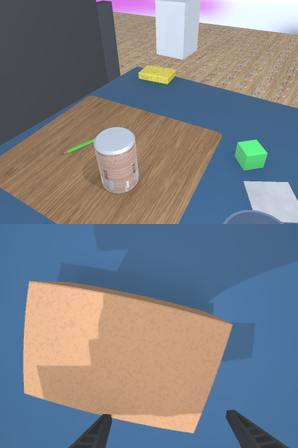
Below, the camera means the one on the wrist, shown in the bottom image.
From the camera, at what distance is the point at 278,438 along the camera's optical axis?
20.3 centimetres

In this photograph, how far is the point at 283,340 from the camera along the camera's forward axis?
0.581ft

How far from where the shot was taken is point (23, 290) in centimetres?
17.4

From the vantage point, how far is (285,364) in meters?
0.18

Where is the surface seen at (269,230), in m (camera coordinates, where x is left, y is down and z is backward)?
(-0.109, -0.102, -0.155)

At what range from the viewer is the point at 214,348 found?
0.360ft

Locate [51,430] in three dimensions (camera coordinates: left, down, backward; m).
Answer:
(0.115, 0.106, -0.207)

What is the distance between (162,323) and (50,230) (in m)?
0.14

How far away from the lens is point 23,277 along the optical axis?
6.75 inches

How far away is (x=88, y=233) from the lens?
0.534 ft

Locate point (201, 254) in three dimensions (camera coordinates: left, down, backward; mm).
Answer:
(-43, -69, -164)

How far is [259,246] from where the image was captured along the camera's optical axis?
160mm

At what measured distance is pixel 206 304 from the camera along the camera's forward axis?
0.17 metres
